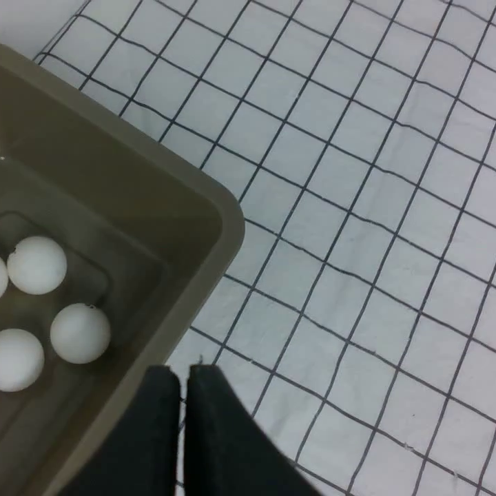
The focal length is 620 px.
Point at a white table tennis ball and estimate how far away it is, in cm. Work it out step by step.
Location: (12, 352)
Endpoints: (12, 328), (12, 391)
Size in pixels = 391 − 328 = 63 px
True size ≈ 3.9 cm
Distance from the camera = focal length × true size ÷ size in pixels = 620 × 3.9 ÷ 63 = 38.4 cm
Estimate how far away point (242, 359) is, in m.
0.436
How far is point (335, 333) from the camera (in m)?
0.449
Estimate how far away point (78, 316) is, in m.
0.400
